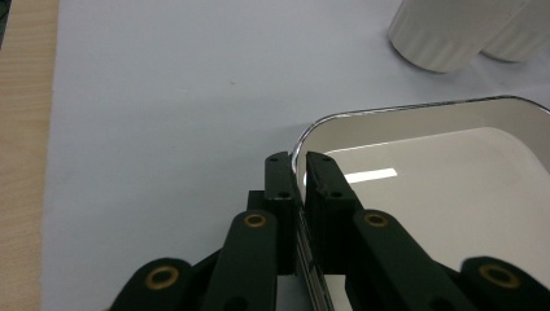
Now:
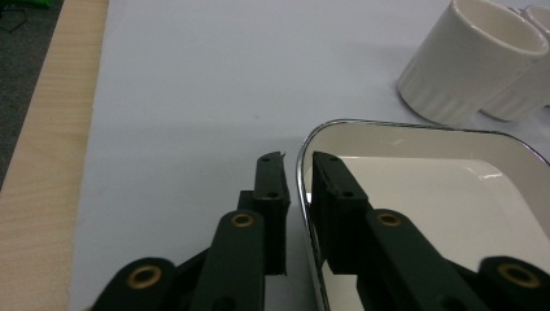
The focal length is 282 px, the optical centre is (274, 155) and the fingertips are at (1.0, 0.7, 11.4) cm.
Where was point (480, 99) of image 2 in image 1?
[480, 38]
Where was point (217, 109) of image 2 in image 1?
[189, 79]
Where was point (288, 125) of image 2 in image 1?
[270, 90]
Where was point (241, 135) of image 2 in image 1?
[219, 105]
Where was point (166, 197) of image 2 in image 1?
[140, 179]
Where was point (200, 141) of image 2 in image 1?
[173, 116]
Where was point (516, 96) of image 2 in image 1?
[523, 31]
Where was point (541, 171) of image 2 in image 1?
out of view
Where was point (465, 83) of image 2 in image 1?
[461, 21]
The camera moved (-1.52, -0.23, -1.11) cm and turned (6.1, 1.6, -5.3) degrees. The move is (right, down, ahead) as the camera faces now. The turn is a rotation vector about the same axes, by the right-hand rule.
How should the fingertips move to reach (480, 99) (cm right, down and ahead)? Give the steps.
Same point in image 1: (480, 38)
Lens distortion: small, but there's too little parallax to triangulate reliably
Depth ≈ 19.3 cm
Right of the camera ≈ 14.3 cm
Down from the camera ≈ -3.9 cm
Offset = (right, down, depth) − fingertips = (14.3, -3.9, 19.3) − (1.0, 0.7, 11.4) = (13.3, -4.6, 7.9) cm
If I closed now, would that point be between the fingertips? no
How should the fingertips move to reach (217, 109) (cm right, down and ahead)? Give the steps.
Same point in image 1: (189, 79)
Lens distortion: small
Without the rotation = (189, 79) rotated by (-6.1, -1.6, 5.3) degrees = (188, 102)
Disparity in x = 188 − 217 = -29 px
Pixels from centre = 188 − 274 = -86 px
Depth = (focal length × move right − pixels from centre × move ahead) ÷ disparity = (282 × (-1.52) − (-86) × (-1.11)) ÷ (-29) = (-428.64 − 95.46) ÷ (-29) = -524.1 ÷ (-29) = 18.1 cm
Right of the camera = (x − centre x) × depth ÷ focal length = (217 − 274) × 18.1 ÷ 282 = -3.7 cm
Down from the camera = (y − centre y) × depth ÷ focal length = (109 − 155) × 18.1 ÷ 282 = -3.0 cm
Offset = (right, down, depth) − fingertips = (-3.7, -3.0, 18.1) − (1.0, 0.7, 11.4) = (-4.7, -3.7, 6.7) cm
If I closed now, would that point be between the fingertips? no
